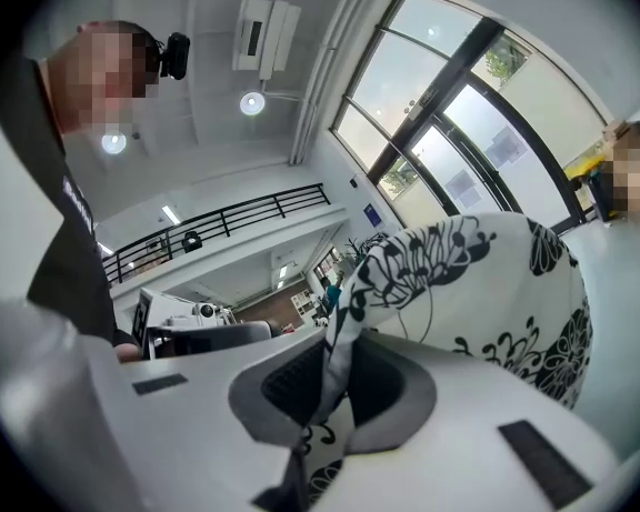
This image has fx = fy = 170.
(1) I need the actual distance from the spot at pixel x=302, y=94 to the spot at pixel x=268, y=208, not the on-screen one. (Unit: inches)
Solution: 111 in
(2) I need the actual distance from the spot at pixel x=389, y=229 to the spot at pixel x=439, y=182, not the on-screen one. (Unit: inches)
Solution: 45 in
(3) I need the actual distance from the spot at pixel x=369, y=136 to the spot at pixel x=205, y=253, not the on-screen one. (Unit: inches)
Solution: 152 in
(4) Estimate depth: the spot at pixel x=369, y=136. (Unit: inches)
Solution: 110 in
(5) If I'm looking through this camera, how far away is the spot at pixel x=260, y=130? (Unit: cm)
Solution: 369 cm
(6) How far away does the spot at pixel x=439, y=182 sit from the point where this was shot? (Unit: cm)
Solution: 205 cm
